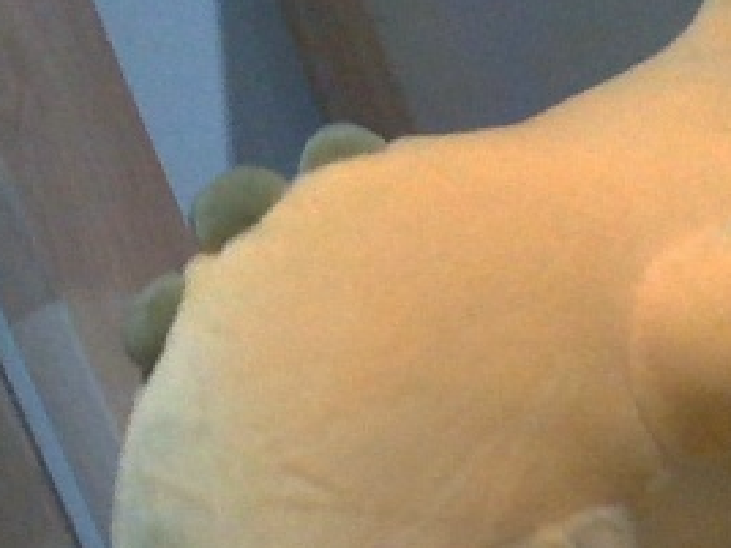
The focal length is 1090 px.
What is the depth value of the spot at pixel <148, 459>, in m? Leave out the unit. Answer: 0.189
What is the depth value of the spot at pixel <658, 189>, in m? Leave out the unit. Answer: 0.200
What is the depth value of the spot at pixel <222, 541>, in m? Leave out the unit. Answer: 0.174
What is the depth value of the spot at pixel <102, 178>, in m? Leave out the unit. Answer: 0.285
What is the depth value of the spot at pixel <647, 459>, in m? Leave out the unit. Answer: 0.192
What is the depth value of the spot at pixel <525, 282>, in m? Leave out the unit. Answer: 0.189
